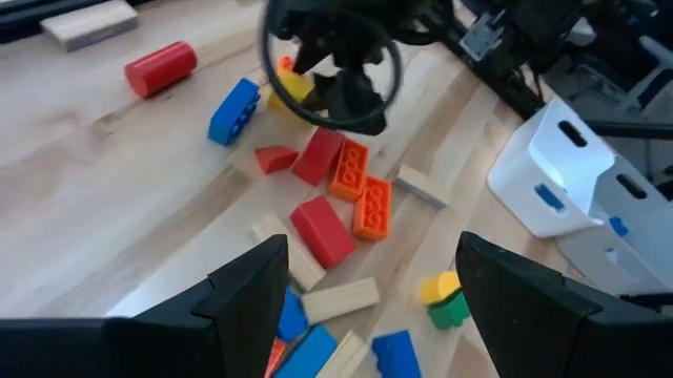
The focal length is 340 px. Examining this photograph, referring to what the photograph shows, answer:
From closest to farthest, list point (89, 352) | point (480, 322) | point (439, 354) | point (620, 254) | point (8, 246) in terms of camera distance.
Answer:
point (89, 352)
point (480, 322)
point (8, 246)
point (439, 354)
point (620, 254)

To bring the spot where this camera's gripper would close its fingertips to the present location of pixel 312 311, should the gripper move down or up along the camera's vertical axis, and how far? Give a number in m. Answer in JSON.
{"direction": "down", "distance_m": 0.081}

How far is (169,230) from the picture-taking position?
27.9cm

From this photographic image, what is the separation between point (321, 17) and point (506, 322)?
0.243 metres

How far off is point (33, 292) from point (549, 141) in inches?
26.85

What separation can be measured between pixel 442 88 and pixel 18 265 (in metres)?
0.550

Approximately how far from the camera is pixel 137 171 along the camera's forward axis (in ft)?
0.944

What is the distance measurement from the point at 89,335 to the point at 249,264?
4.7 centimetres

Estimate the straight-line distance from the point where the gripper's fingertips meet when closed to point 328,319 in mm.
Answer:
216

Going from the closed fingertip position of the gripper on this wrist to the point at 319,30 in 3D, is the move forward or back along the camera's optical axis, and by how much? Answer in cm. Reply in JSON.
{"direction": "forward", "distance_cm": 15.3}

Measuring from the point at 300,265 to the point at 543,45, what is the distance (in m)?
0.525

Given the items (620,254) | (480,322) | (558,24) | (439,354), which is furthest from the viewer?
(558,24)

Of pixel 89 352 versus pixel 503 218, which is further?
pixel 503 218

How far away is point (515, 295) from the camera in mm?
75

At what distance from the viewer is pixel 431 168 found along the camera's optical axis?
456mm

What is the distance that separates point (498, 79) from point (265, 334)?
2.162 feet

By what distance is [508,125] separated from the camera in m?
0.595

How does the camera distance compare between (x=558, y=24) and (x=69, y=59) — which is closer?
(x=69, y=59)

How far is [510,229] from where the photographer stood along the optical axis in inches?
18.59

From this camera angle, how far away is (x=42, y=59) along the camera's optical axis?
29.3 centimetres

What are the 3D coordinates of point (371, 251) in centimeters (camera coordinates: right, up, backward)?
(3.3, -6.2, -35.6)

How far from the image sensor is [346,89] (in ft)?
0.928

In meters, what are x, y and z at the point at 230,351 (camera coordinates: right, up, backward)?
(-0.021, -0.031, -0.065)

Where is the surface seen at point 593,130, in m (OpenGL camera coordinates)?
(0.439, 0.107, -0.582)

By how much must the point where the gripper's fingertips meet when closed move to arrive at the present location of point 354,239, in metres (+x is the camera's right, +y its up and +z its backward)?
(0.005, -0.030, -0.243)

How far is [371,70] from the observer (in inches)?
19.33
